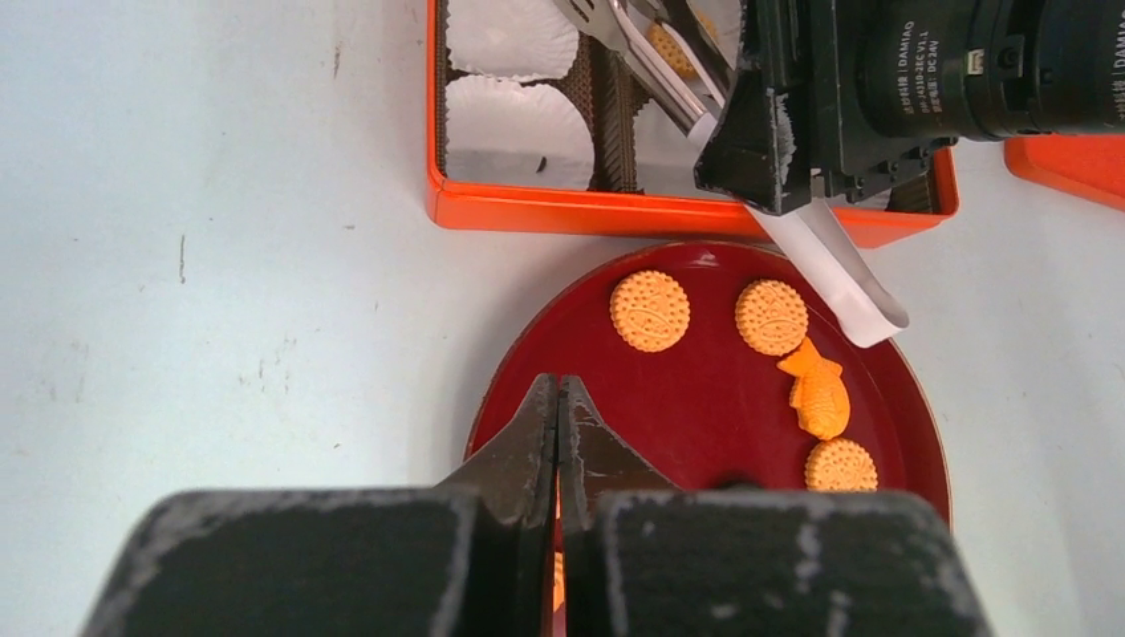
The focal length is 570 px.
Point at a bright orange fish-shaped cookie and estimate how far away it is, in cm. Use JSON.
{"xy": [817, 398], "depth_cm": 34.8}
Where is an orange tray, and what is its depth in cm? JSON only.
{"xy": [1076, 165], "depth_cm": 46.2}
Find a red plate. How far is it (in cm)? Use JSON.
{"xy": [693, 401], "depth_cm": 34.4}
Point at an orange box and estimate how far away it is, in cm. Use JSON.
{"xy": [466, 206], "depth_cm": 29.6}
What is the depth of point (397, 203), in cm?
32.4
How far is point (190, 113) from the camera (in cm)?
30.5
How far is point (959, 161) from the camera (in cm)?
43.5
